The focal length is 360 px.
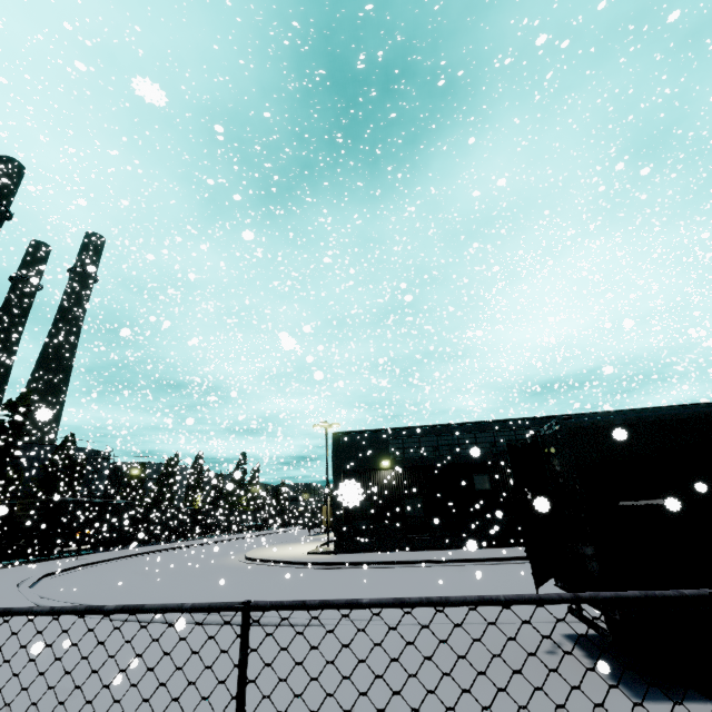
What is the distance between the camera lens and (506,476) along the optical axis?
2362 cm

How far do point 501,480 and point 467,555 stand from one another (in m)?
6.15

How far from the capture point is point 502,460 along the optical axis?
2406cm

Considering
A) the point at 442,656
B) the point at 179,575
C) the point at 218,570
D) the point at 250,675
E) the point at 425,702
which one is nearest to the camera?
the point at 425,702

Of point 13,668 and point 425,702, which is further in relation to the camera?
point 13,668

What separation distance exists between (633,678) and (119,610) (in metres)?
6.99

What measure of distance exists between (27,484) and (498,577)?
5822cm

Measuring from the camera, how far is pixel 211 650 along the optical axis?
703cm

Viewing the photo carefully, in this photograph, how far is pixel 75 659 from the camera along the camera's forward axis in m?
6.93

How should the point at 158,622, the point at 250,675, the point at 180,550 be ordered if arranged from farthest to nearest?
the point at 180,550, the point at 158,622, the point at 250,675

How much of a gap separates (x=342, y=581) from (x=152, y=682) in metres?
10.8

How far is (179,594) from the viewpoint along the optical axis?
14164 millimetres

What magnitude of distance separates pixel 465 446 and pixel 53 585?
2466cm

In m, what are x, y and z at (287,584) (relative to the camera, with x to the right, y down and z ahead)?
(-2.90, 9.69, 15.09)

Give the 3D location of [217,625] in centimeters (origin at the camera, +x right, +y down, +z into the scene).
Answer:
(-337, 656, 866)

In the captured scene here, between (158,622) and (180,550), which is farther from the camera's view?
(180,550)

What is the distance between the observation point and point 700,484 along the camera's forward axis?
4.14m

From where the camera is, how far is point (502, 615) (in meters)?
9.30

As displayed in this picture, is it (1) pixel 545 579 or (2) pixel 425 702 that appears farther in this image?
(1) pixel 545 579

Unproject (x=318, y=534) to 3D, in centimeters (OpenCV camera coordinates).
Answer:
(-502, 2406, 4797)

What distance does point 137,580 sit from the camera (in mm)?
18594

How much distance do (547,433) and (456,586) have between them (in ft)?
31.1

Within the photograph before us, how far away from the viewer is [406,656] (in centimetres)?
625
